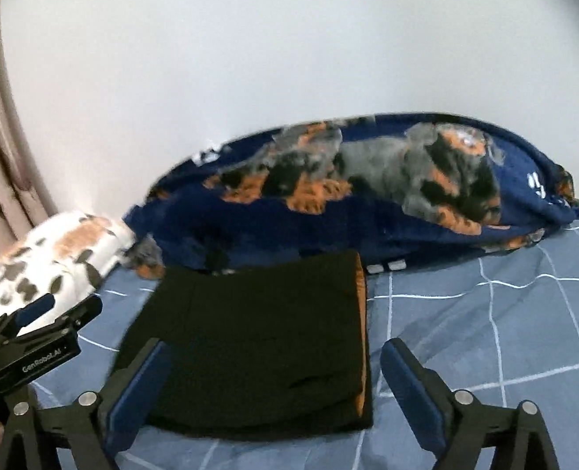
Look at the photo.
the point at (271, 405) depth: 7.3 inches
excess range of the point at (302, 229) relative to the point at (357, 334): 4.5 inches
the point at (74, 376) depth estimate: 10.3 inches
